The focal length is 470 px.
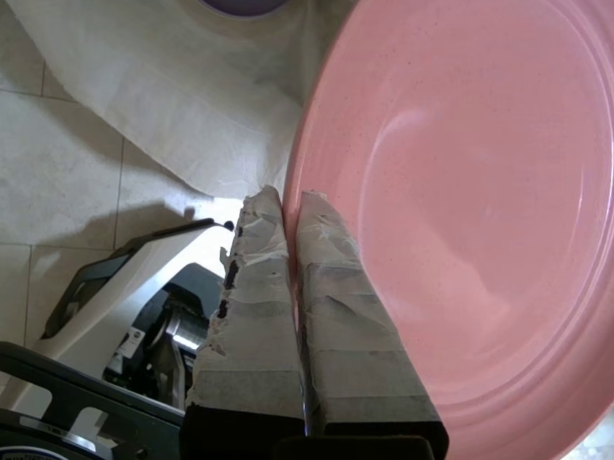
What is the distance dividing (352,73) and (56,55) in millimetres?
624

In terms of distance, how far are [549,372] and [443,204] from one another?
92 millimetres

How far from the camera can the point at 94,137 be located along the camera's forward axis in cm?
102.0

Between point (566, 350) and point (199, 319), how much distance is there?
2.654 feet

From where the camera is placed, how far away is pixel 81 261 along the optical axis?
104.0cm

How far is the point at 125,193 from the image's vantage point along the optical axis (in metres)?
1.064

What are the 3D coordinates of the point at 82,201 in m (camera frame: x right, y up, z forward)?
(-0.517, 0.067, 1.025)

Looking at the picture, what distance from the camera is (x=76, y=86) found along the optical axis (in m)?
0.644

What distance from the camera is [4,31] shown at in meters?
0.915

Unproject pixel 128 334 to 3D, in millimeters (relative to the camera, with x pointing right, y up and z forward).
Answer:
(-357, -209, 898)

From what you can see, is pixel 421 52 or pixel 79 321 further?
pixel 79 321

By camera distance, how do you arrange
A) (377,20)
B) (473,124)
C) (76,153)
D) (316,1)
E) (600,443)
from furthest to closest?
(600,443), (76,153), (316,1), (473,124), (377,20)

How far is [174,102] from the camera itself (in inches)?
27.27

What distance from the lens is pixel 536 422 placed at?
0.674ft

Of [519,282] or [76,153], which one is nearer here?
[519,282]

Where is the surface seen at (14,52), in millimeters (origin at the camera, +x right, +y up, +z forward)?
(-622, 380, 928)

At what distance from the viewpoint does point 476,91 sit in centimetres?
18.4

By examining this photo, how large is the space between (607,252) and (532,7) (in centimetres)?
11.2

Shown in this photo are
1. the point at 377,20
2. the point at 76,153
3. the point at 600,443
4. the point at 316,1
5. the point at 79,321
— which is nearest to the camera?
the point at 377,20

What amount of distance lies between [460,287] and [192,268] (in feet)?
2.454

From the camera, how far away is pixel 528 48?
7.43 inches

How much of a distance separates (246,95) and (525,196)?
57.8 cm
